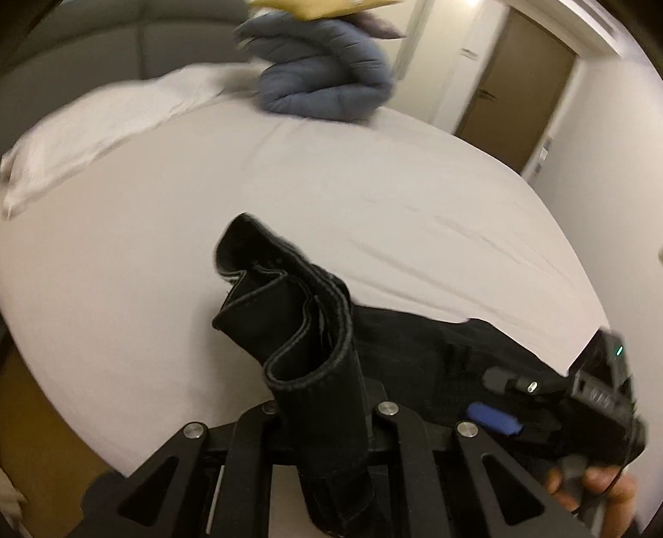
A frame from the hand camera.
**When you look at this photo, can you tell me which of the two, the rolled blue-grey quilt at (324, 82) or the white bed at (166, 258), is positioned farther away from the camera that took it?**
The rolled blue-grey quilt

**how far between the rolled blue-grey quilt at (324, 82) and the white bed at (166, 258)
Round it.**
0.76 m

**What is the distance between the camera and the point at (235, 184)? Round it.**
0.41 m

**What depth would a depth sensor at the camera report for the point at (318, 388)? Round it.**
0.06 m

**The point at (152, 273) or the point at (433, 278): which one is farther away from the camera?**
The point at (433, 278)

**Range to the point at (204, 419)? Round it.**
0.17 m

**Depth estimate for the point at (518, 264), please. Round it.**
0.45 m

